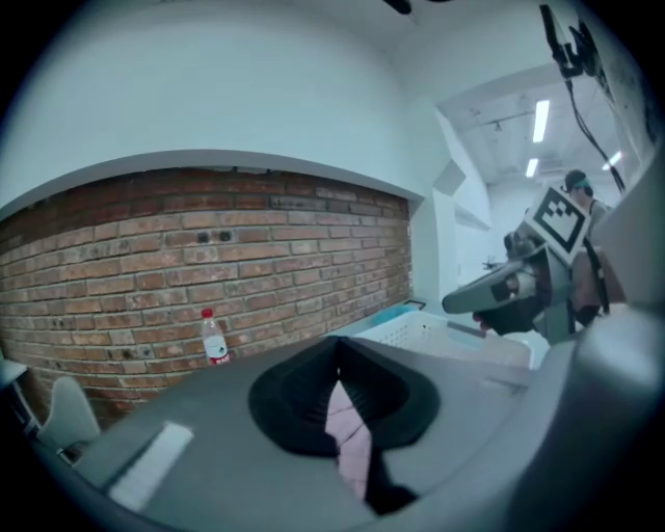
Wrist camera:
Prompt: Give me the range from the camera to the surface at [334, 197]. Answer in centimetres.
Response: 67.8 cm

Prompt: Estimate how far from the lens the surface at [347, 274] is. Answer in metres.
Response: 0.726 m

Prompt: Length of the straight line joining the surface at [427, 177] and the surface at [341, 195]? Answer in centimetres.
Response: 62.8 cm

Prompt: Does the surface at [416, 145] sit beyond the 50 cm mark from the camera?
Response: yes

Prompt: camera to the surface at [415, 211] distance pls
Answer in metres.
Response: 0.973 m

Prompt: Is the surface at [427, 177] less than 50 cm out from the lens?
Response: no

